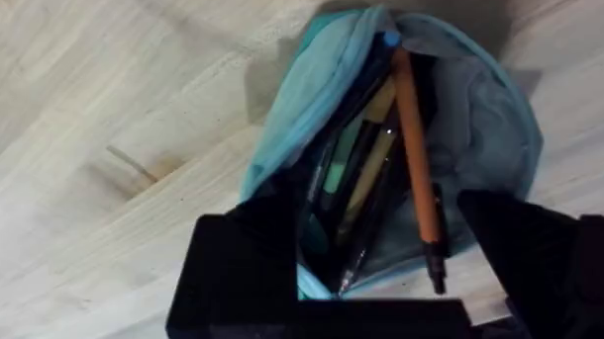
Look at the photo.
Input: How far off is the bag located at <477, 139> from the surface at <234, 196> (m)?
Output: About 0.190 m
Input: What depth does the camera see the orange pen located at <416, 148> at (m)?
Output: About 0.191 m
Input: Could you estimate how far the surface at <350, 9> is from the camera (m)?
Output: About 0.207 m
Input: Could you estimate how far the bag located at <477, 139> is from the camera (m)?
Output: About 0.194 m
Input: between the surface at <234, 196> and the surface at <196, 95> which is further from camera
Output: The surface at <234, 196>
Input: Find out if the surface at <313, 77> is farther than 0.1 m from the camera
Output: Yes
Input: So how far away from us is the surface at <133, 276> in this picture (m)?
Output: About 0.381 m
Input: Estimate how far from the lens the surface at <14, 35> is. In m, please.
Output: About 0.223 m
